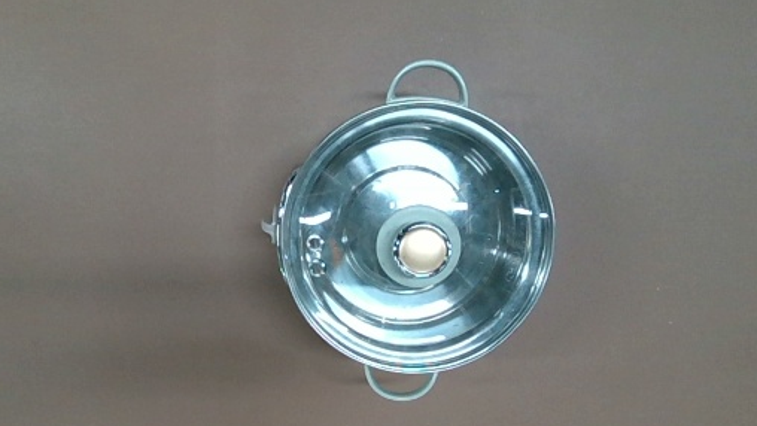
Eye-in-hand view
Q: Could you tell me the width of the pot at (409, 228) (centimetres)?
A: Approximately 24.0 cm.
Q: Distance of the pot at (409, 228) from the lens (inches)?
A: The depth is 18.1 in.
